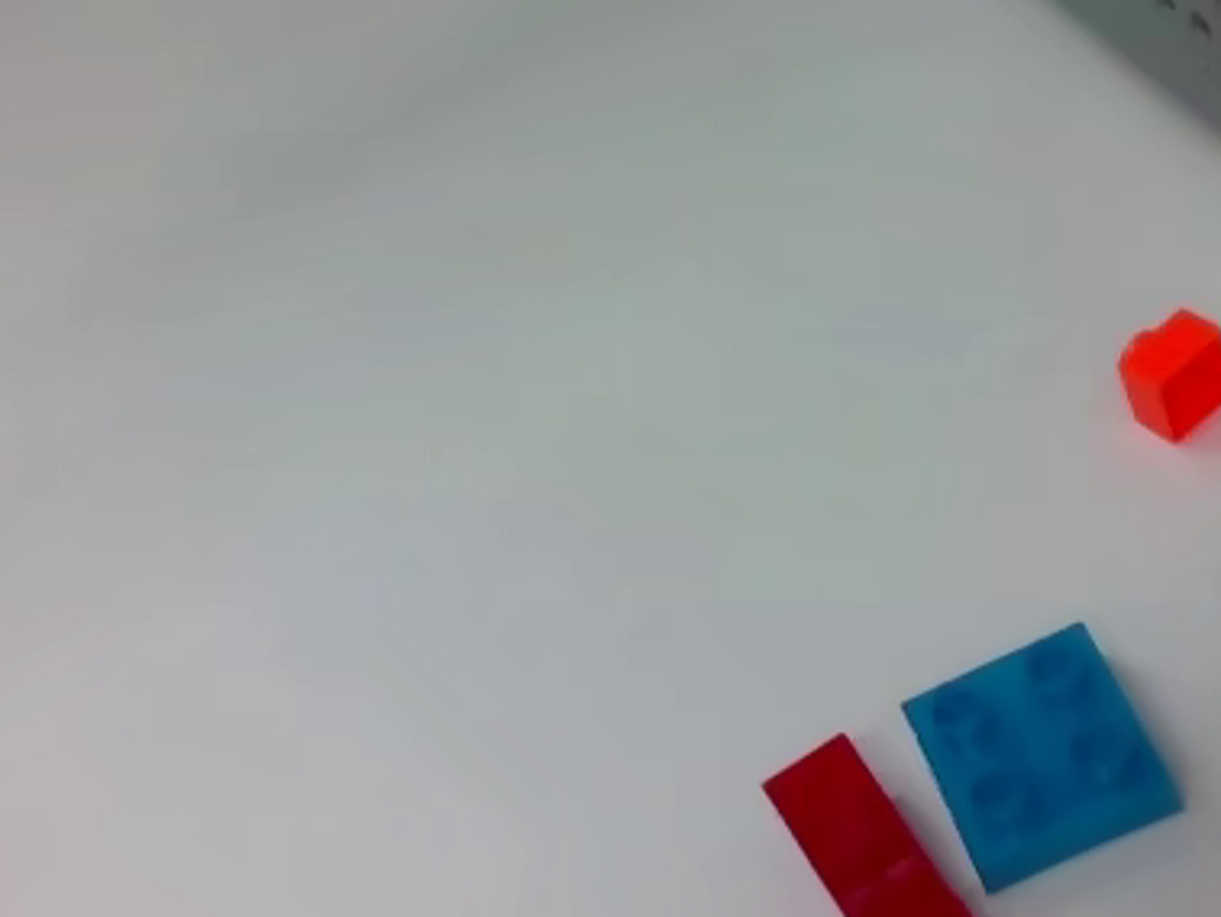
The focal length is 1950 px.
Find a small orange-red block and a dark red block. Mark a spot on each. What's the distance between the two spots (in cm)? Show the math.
Small orange-red block: at (1180, 372), depth ≈ 32.5 cm
Dark red block: at (893, 892), depth ≈ 28.9 cm
Difference in the image plane ≈ 9.3 cm
Depth difference = 32.5 − 28.9 = 3.6 cm
Straight-line distance = √(difference in the image plane² + depth difference²) = √(9.3² + 3.6²) = 10.0 cm
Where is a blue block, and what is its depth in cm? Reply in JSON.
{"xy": [1038, 753], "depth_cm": 29.5}
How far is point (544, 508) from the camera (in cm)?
38.3
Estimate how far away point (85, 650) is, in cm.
40.9
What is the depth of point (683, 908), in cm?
31.2
